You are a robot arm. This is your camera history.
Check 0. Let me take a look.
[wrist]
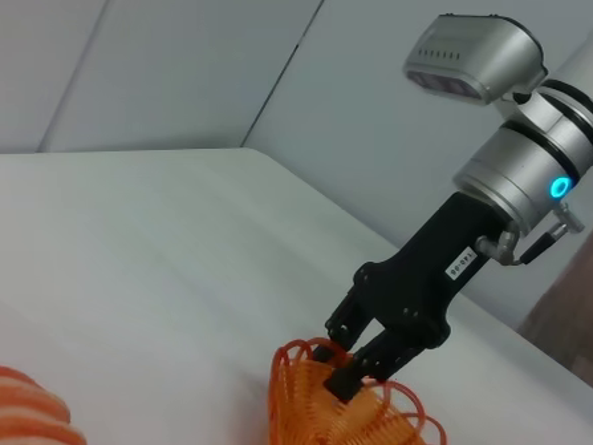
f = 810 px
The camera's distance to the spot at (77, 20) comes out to 0.596 m.
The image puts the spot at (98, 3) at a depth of 0.605 m.
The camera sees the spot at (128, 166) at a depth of 0.726 m.
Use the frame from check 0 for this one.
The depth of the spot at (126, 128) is 0.746 m.
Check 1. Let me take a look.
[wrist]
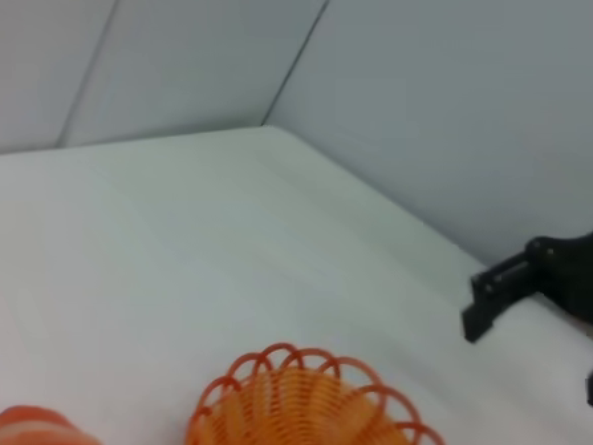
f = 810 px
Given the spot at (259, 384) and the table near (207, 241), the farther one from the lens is the table near (207, 241).
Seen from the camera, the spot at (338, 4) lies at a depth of 0.930 m.
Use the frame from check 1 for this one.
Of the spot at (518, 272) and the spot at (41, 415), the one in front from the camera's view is the spot at (41, 415).
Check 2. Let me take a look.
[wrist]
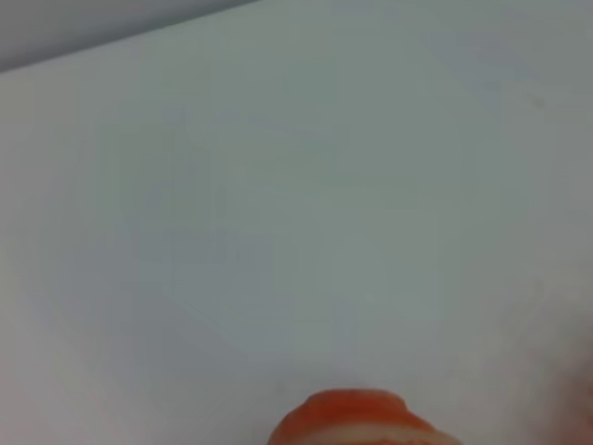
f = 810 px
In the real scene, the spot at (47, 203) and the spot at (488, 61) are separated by 0.264 m, point to point.
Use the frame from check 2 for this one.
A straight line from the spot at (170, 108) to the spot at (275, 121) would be 0.048 m long.
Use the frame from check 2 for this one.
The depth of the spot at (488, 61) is 0.452 m.
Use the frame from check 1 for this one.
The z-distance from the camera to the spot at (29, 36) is 0.532 m.
